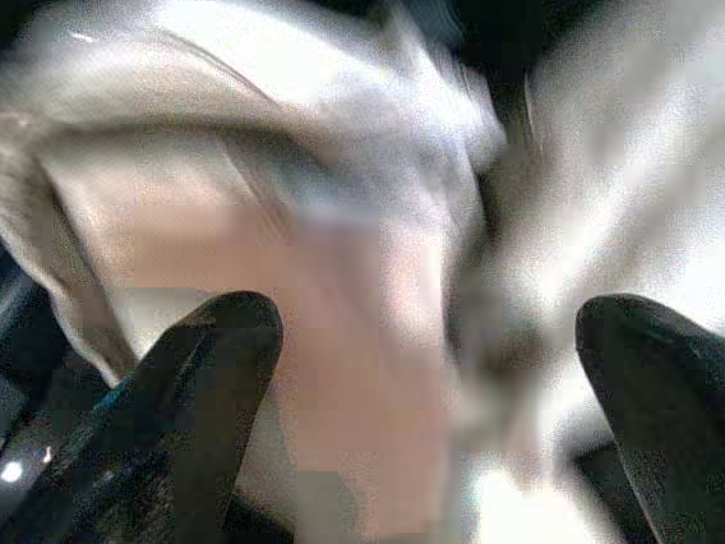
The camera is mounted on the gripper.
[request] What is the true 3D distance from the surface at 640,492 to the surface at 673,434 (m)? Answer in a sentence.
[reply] distance from the surface at 640,492 to the surface at 673,434 is roughly 0.015 metres
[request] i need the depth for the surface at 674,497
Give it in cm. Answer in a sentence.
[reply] The surface at 674,497 has a depth from the camera of 7.1 centimetres.
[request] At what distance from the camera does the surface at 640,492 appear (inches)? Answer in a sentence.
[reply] The range from the camera to the surface at 640,492 is 3.2 inches.
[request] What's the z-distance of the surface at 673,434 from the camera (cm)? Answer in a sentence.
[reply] From the viewpoint of this photo, the surface at 673,434 is 7.1 centimetres away.
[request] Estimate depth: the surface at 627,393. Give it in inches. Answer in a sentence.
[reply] Relative to the camera, the surface at 627,393 sits at a depth of 3.3 inches.
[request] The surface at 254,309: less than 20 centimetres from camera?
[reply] yes
